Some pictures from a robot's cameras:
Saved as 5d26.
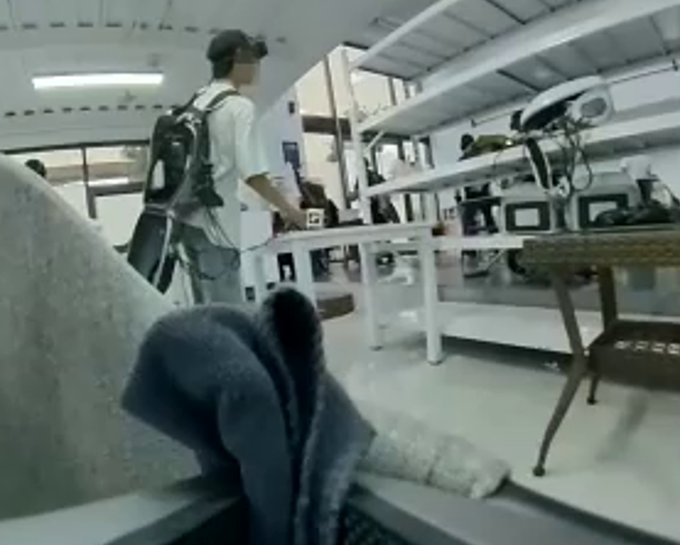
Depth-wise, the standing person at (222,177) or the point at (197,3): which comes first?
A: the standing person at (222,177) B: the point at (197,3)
A: the standing person at (222,177)
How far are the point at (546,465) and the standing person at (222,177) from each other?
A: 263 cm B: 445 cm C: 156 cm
C: 156 cm
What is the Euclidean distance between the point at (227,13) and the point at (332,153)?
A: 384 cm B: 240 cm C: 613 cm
A: 384 cm
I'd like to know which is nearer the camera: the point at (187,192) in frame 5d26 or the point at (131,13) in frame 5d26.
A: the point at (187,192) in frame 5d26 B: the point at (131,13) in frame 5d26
A: the point at (187,192) in frame 5d26
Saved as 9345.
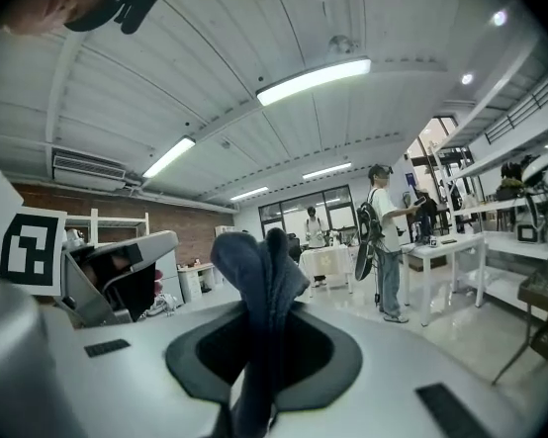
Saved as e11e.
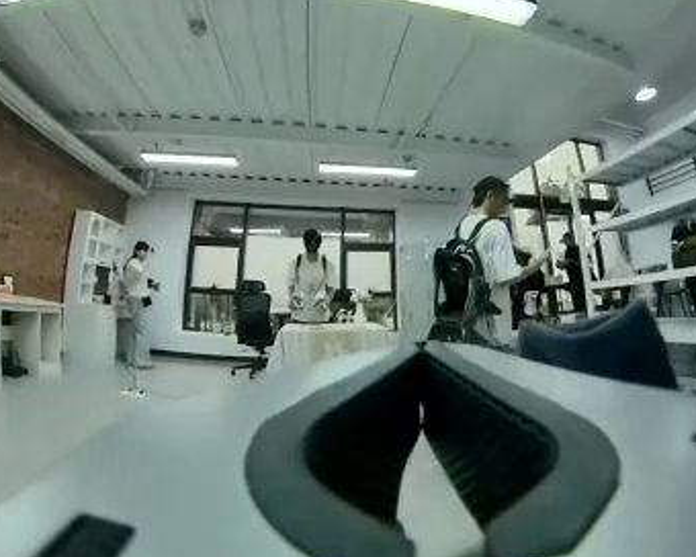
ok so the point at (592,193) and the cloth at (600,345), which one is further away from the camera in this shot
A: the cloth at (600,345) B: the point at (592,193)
B: the point at (592,193)
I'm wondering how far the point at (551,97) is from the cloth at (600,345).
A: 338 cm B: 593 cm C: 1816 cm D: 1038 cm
A: 338 cm
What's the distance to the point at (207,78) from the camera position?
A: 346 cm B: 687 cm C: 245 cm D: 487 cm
C: 245 cm
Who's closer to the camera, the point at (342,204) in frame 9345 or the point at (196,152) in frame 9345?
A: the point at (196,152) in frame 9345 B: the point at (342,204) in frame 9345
A: the point at (196,152) in frame 9345
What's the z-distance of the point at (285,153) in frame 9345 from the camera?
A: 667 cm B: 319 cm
B: 319 cm
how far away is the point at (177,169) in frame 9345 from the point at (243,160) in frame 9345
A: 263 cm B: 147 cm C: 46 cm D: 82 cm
B: 147 cm
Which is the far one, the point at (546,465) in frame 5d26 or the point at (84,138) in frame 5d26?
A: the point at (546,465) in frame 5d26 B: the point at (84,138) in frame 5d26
B: the point at (84,138) in frame 5d26
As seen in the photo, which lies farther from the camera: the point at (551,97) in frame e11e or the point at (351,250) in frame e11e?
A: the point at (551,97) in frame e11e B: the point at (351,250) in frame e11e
B: the point at (351,250) in frame e11e
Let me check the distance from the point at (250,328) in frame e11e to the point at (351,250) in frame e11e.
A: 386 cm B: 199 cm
B: 199 cm
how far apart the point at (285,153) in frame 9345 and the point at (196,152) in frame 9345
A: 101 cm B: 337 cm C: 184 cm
C: 184 cm
